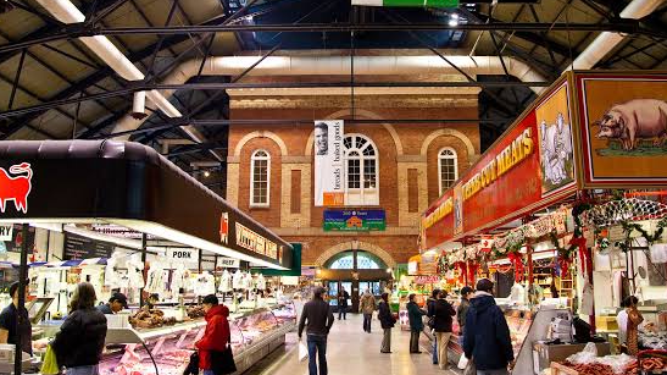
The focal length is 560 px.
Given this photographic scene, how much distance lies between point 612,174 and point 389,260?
19.6 meters

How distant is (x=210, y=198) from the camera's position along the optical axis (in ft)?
23.2

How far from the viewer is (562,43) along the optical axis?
60.2ft

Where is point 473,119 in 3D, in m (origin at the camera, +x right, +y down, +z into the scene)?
(6.29, -3.06, 24.87)

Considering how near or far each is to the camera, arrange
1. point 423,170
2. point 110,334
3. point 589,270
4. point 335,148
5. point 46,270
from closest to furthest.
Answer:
point 110,334 → point 589,270 → point 46,270 → point 335,148 → point 423,170

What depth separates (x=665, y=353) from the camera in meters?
4.46

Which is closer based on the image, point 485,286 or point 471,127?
point 485,286

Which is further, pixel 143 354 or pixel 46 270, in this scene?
pixel 46 270

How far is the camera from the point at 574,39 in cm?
1729

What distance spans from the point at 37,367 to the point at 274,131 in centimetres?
2100

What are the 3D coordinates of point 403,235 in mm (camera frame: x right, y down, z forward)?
(3098, 2113, 24720)

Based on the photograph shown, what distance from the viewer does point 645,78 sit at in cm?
573

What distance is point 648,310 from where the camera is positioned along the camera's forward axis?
9.46m

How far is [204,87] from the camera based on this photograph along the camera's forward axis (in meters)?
15.6

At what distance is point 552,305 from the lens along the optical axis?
699 centimetres

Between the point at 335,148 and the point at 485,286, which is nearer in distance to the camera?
the point at 485,286

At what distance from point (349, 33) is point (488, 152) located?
17.1m

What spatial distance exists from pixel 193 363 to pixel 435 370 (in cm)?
561

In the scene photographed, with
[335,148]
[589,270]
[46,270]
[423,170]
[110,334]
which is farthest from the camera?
[423,170]

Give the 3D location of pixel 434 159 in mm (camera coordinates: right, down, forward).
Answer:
(4590, -1270, 25150)

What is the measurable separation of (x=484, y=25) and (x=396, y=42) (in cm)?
1386

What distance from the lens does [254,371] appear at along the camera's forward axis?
33.1ft

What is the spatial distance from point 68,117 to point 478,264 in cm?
1519
